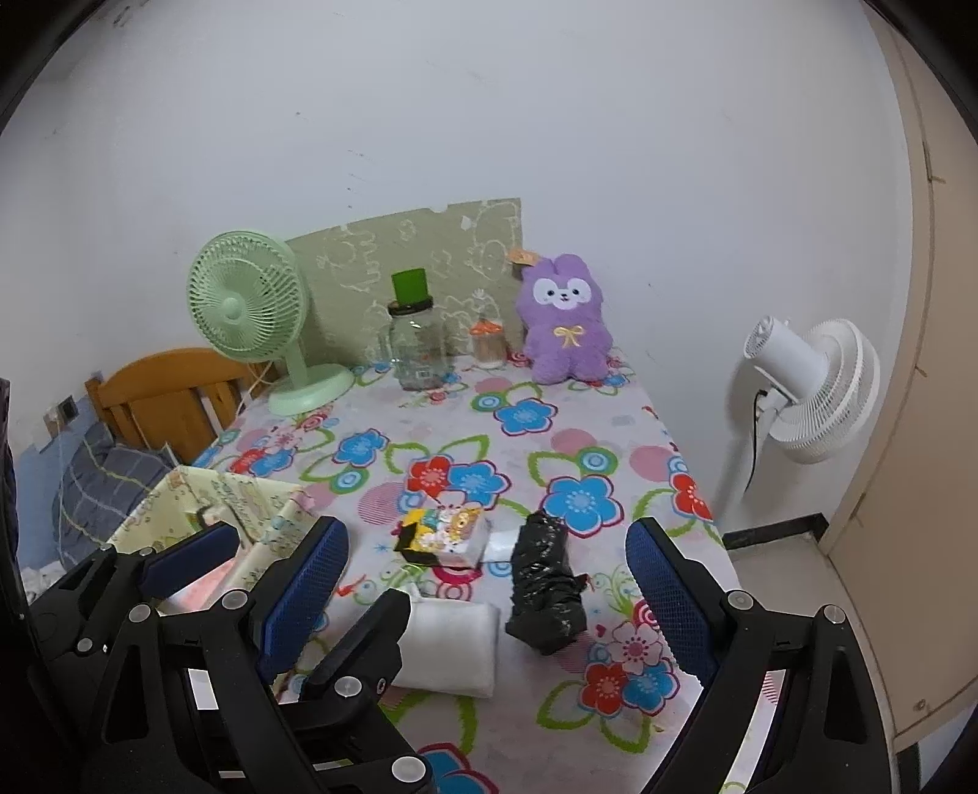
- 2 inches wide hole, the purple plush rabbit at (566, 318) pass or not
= no
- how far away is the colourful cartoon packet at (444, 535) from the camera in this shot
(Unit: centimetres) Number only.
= 29.3
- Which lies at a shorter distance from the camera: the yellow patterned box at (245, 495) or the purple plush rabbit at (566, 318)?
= yellow patterned box
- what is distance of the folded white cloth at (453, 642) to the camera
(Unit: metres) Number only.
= 0.217
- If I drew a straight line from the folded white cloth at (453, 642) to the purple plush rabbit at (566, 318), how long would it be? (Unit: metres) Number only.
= 0.456
